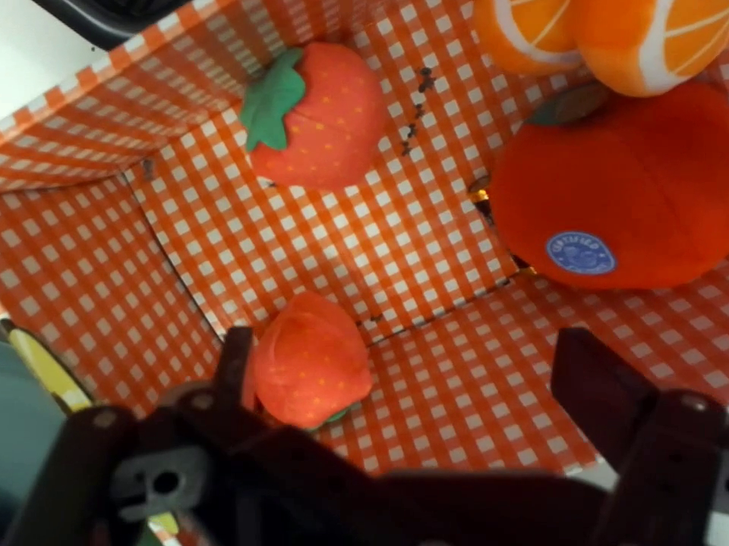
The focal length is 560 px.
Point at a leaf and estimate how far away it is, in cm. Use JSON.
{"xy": [582, 105], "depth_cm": 18.5}
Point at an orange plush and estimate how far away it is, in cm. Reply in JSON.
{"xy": [648, 39], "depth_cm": 15.6}
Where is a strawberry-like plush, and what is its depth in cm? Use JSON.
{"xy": [311, 363], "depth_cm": 21.9}
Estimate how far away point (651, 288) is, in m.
0.216
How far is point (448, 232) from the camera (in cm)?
25.3
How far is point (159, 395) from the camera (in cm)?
21.1
